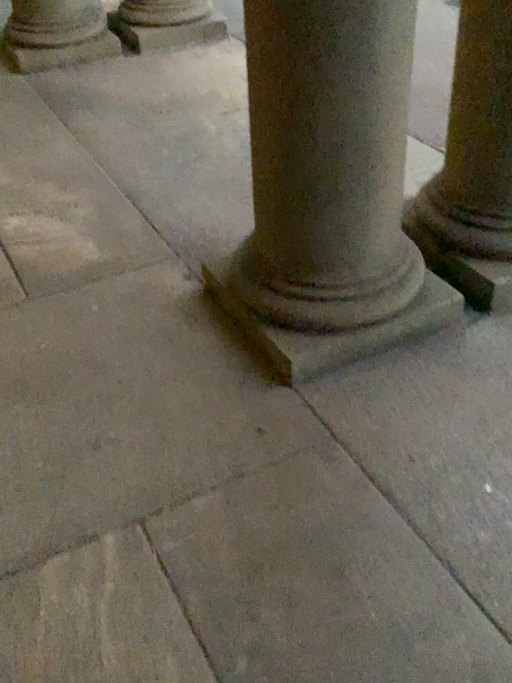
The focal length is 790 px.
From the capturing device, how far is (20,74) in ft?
13.8

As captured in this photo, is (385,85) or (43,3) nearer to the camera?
(385,85)

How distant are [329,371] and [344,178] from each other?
525mm

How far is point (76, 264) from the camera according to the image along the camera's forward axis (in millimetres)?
2643

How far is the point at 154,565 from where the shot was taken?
5.51 ft

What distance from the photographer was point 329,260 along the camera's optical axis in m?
2.09

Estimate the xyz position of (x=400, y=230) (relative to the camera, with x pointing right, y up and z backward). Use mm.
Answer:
(425, 327, -2313)

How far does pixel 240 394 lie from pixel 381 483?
462 millimetres

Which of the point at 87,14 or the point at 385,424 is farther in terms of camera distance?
the point at 87,14

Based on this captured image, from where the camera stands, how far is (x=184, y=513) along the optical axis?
178cm

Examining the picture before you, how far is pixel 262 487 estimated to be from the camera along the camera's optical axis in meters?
1.83

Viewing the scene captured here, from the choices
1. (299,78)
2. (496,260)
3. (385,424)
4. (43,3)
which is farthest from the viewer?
(43,3)

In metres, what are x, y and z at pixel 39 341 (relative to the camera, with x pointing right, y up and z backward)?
(-0.63, 0.00, -2.30)

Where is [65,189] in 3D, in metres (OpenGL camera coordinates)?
(-0.75, 0.60, -3.10)

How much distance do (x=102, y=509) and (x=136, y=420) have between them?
0.29 meters

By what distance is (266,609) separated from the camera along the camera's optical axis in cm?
159

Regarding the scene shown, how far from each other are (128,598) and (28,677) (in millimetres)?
228

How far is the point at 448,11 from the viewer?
7.10ft

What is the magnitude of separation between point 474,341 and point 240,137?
1.61m

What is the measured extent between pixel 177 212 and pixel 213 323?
2.38 ft

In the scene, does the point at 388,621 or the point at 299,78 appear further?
the point at 299,78

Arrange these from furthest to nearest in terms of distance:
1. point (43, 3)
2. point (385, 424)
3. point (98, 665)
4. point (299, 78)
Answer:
1. point (43, 3)
2. point (385, 424)
3. point (299, 78)
4. point (98, 665)

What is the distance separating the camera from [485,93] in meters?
2.19
